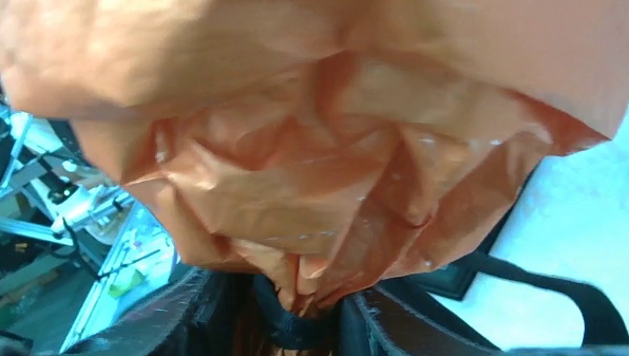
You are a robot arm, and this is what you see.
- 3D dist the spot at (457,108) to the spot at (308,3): 2.8cm.
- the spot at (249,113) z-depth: 7.5cm.
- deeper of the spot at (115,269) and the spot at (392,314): The spot at (115,269).
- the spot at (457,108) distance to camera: 7.3cm.
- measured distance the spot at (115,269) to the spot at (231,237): 107.9cm.
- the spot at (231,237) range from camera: 8.8cm.
